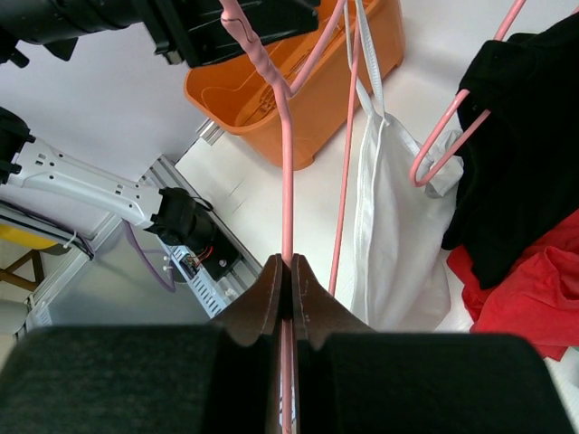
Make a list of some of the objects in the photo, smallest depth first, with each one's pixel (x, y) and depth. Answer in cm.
- white cloth bag: [401, 282]; 34.6 cm
- red cloth: [537, 301]; 36.6 cm
- orange plastic bin: [231, 93]; 74.0 cm

